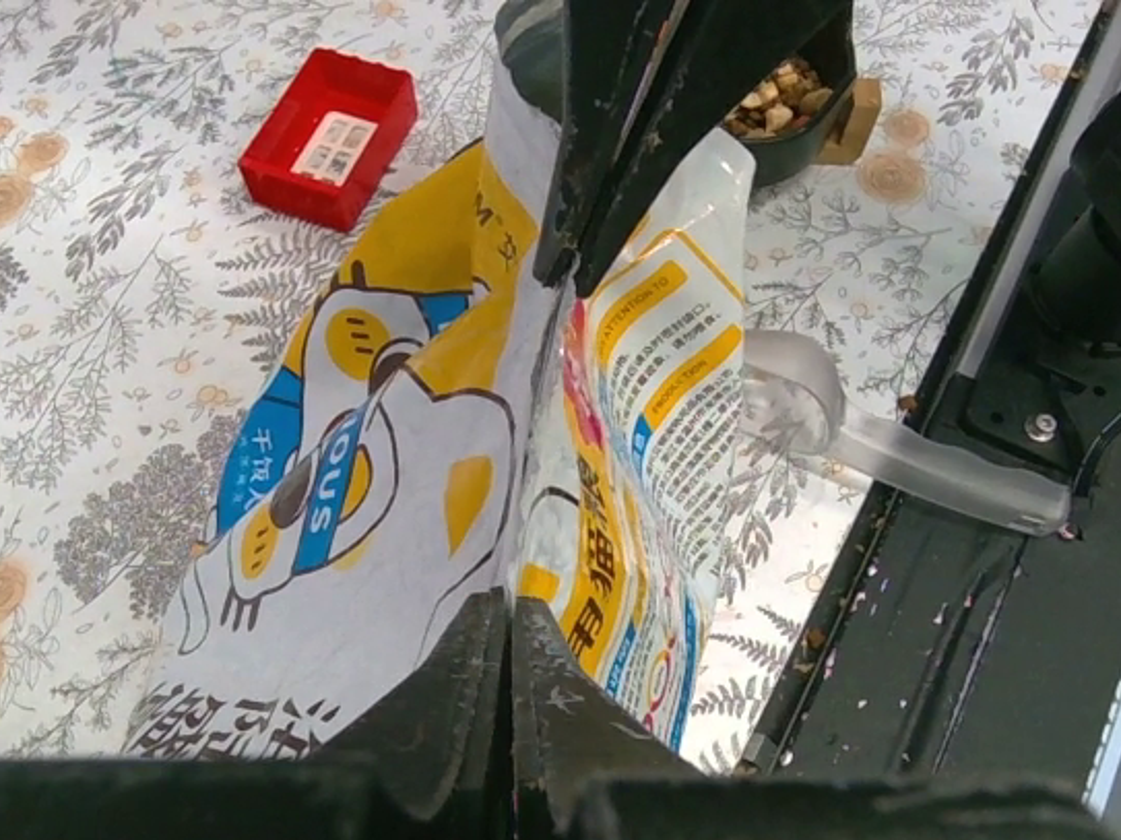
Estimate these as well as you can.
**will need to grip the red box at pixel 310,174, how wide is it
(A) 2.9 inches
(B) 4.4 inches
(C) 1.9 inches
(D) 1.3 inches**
(A)

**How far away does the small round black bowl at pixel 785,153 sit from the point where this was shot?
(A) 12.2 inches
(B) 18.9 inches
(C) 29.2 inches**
(B)

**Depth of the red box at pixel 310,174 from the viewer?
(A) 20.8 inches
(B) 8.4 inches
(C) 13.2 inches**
(A)

